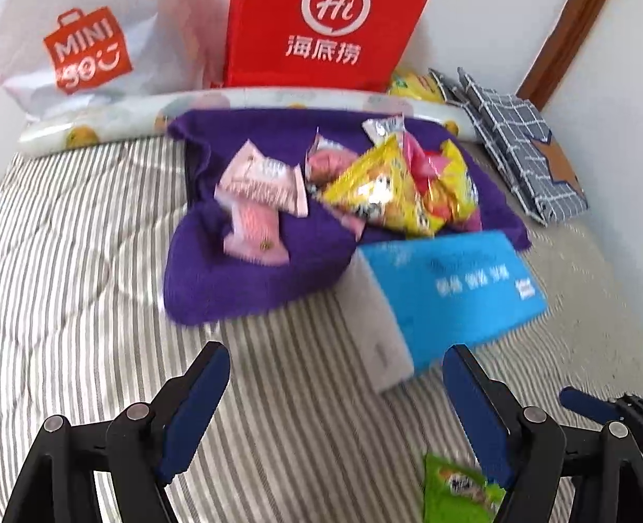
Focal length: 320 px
Q: distance camera the point at [376, 464]
A: roughly 17.7 centimetres
Q: Give the depth of the point at [250, 401] relative to the camera.
A: roughly 18.7 centimetres
Q: Range to the point at [265, 104]?
A: roughly 32.2 centimetres
Q: How far is the point at [424, 102] from me, looking through this camera?
A: roughly 42.2 centimetres
Q: Tell me how far into the scene the point at [302, 335] sits, measured from the camera.
A: roughly 22.3 centimetres
Q: Find the depth of the point at [296, 79].
A: roughly 37.0 centimetres
Q: camera to the point at [273, 515] distance pls
A: roughly 14.5 centimetres
Q: In three-dimensional space, how far apart are the point at [302, 335] and the point at [250, 401]?
A: roughly 6.0 centimetres
